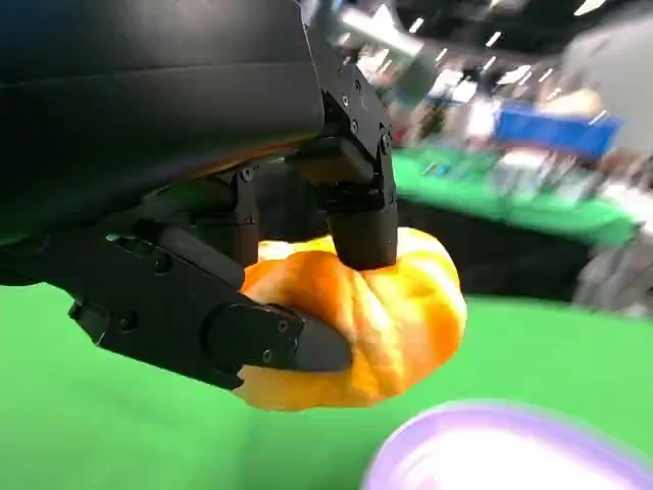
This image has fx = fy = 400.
Input: Which one's further back, the surface at (559, 117) or the surface at (574, 476)?
A: the surface at (559, 117)
B: the surface at (574, 476)
Output: A
Input: quick check: the surface at (611, 228) or the surface at (315, 442) closer to cam?
A: the surface at (315, 442)
B: the surface at (611, 228)
Output: A
Input: Which would the camera see as farther away: the surface at (547, 407) or the surface at (535, 436)?
A: the surface at (547, 407)
B: the surface at (535, 436)
Output: A
